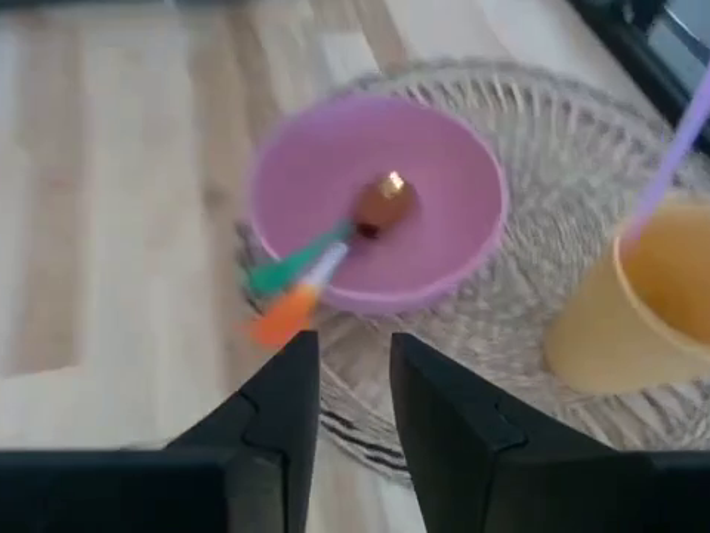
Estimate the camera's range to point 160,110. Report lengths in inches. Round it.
It's about 16 in away.
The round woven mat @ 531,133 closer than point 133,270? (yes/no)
no
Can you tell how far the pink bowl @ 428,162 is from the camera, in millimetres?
I'd estimate 332 mm.
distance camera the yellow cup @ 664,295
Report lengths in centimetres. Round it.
I'd say 28 cm.
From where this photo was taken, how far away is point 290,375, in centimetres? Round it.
The camera is 8 cm from point 290,375.
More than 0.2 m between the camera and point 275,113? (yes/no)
yes
